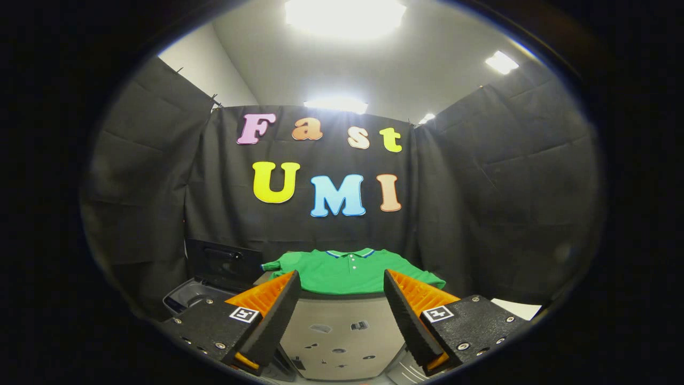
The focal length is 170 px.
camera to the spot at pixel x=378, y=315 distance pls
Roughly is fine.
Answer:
27 cm.
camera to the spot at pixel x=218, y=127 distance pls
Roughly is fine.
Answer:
97 cm.
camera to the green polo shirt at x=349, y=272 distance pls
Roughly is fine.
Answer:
39 cm.
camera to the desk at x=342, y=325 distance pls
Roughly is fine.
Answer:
24 cm.
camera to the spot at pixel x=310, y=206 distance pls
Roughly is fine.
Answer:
111 cm.
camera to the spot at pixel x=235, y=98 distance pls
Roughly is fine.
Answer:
148 cm.
